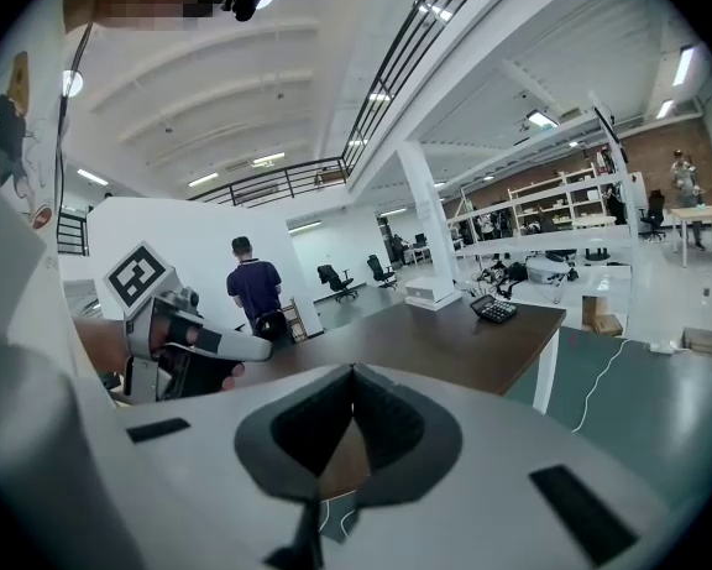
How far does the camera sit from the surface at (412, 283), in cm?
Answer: Approximately 108.0 cm
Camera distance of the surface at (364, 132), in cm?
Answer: Approximately 323.5 cm
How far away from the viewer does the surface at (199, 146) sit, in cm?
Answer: Approximately 386.3 cm
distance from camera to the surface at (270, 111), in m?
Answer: Approximately 3.859 m
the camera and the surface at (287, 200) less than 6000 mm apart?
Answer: Yes
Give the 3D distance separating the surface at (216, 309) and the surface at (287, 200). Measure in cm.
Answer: Approximately 295.4 cm
